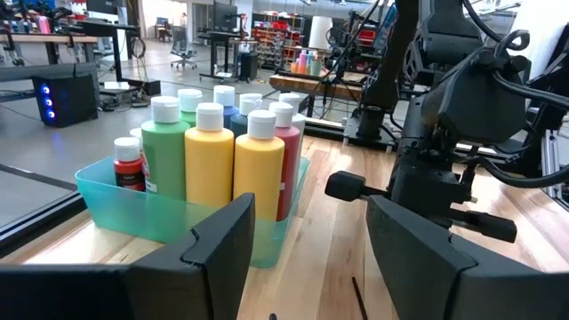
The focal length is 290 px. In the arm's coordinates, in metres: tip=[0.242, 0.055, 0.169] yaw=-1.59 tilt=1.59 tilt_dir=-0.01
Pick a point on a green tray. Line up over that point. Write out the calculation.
Green tray: pixel (169, 218)
Where the gripper would land: below the picture
Offset right in the picture ≈ -0.133 m
Offset up in the picture ≈ 0.191 m
Picture right, in the arm's axes = (cos(yaw), sin(yaw)) = (cos(-1.59), sin(-1.59)) = (-0.019, -1.000)
Picture up, in the arm's axes = (-sin(yaw), cos(yaw)) = (1.000, -0.019)
Move = offset right * picture right + offset up * picture up = -0.133 * (-0.019, -1.000) + 0.191 * (1.000, -0.019) = (0.194, 0.129) m
Target = tip + move = (0.242, 0.055) + (0.194, 0.129) = (0.436, 0.184) m
Distance to move = sqrt(0.194^2 + 0.129^2) = 0.233 m
Lined up already (within 0.02 m)? 0.233 >= 0.02, so no
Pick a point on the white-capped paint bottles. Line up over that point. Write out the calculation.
White-capped paint bottles: pixel (260, 169)
Where the gripper would land: below the picture
Offset right in the picture ≈ -0.031 m
Offset up in the picture ≈ 0.164 m
Picture right, in the arm's axes = (cos(yaw), sin(yaw)) = (cos(-1.59), sin(-1.59)) = (-0.019, -1.000)
Picture up, in the arm's axes = (-sin(yaw), cos(yaw)) = (1.000, -0.019)
Move = offset right * picture right + offset up * picture up = -0.031 * (-0.019, -1.000) + 0.164 * (1.000, -0.019) = (0.165, 0.028) m
Target = tip + move = (0.242, 0.055) + (0.165, 0.028) = (0.407, 0.083) m
Distance to move = sqrt(0.165^2 + 0.028^2) = 0.167 m
Lined up already (within 0.02 m)? 0.167 >= 0.02, so no
